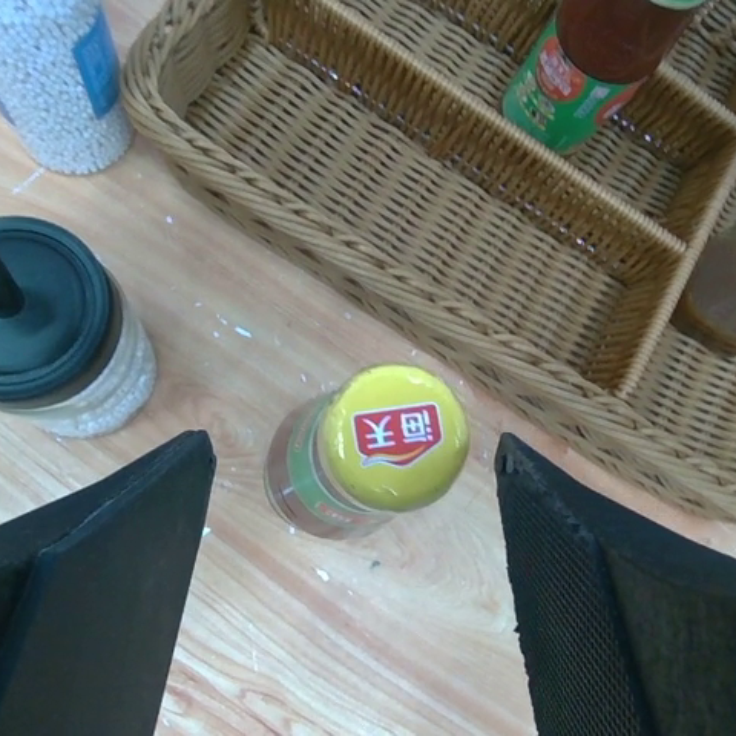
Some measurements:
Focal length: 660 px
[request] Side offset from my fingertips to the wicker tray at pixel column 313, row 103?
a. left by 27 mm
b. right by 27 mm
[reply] a
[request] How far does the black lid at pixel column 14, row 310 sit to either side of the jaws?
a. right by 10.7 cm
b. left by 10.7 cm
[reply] b
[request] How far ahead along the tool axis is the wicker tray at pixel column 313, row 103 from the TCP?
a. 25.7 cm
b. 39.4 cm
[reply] a
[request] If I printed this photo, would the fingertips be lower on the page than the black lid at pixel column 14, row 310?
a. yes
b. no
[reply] a
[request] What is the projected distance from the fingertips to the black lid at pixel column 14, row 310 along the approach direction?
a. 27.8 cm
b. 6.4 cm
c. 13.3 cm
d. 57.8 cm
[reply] b
